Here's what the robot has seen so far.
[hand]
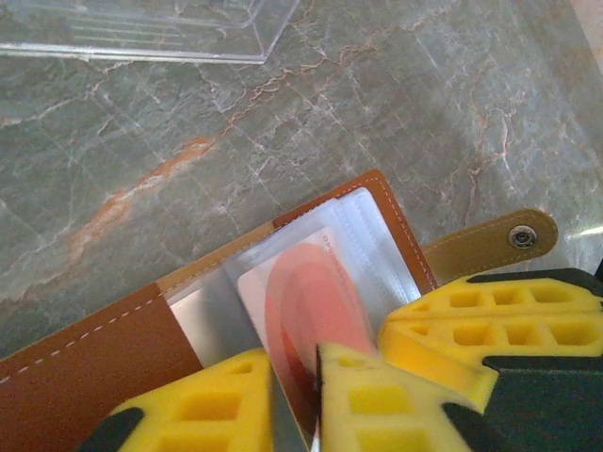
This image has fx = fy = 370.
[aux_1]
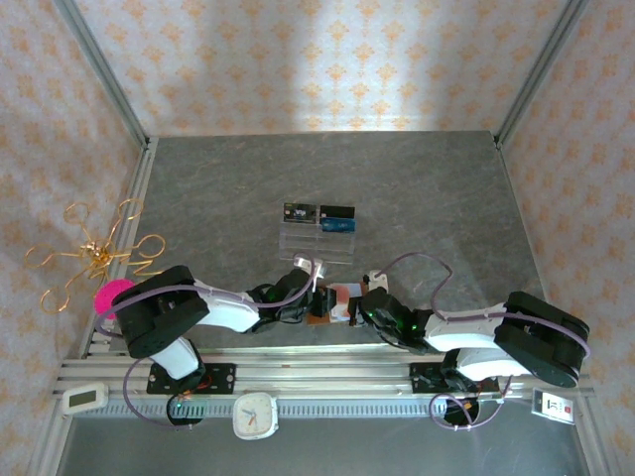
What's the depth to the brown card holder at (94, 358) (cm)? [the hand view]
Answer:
about 8.4 cm
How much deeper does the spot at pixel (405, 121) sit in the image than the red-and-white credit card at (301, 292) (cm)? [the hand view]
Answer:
about 8.1 cm
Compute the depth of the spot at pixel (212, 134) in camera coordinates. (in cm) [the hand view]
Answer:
about 12.1 cm
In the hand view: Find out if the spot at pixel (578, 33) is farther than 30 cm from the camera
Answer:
yes
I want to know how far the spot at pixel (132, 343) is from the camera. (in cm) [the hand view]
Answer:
about 8.9 cm
